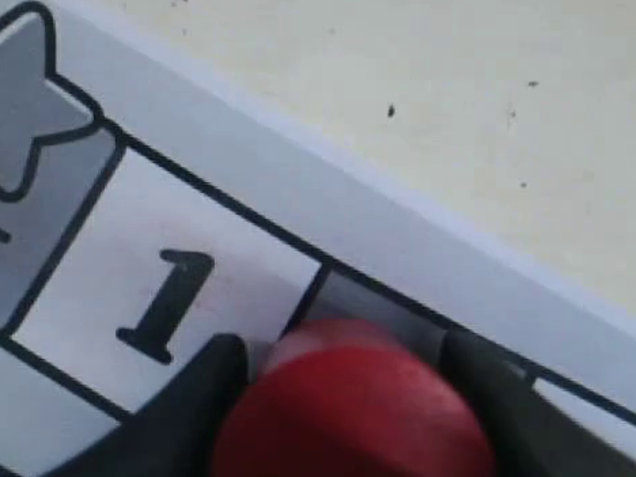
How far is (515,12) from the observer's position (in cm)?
13.8

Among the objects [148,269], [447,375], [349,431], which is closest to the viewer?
[349,431]

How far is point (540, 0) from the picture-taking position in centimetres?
13.8

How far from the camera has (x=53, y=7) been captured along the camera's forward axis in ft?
0.446

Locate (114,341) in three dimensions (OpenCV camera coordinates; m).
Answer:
(-0.040, 0.020, 0.133)

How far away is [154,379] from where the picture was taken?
0.434 feet

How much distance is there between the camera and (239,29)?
0.136 meters

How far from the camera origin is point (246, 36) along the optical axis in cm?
13.6

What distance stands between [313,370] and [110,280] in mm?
65

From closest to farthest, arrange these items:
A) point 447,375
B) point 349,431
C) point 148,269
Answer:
point 349,431
point 447,375
point 148,269

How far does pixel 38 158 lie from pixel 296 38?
0.057 meters

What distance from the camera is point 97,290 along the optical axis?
5.24 inches

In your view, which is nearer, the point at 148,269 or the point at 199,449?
the point at 199,449

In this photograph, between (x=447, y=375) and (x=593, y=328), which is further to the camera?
(x=593, y=328)

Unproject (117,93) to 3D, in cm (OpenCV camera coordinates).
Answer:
(-4.0, -2.9, 13.5)

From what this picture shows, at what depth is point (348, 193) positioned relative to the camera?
0.135 meters

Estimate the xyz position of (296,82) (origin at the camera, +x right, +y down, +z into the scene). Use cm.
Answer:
(-0.4, -3.2, 13.6)

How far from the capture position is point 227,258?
0.134 metres

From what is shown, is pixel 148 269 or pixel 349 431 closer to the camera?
pixel 349 431

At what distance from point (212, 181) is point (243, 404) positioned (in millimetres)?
61

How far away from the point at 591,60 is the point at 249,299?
85 mm

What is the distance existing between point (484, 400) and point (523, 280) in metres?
0.049

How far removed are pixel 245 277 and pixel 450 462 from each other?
0.210 ft
